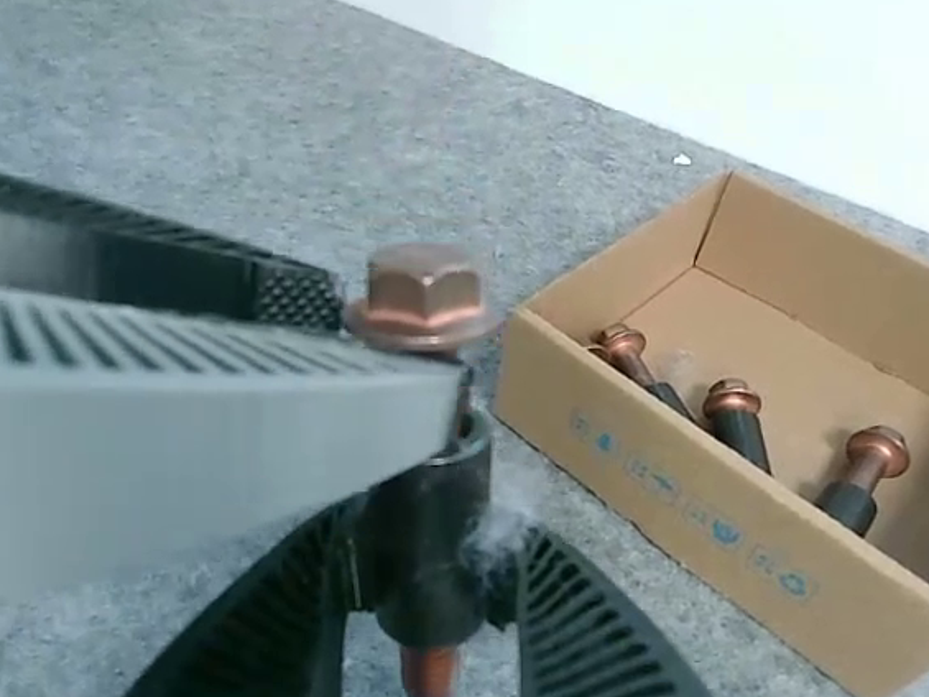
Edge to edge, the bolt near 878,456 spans 0.8 in.
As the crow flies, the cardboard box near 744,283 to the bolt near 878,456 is 4.1 in.
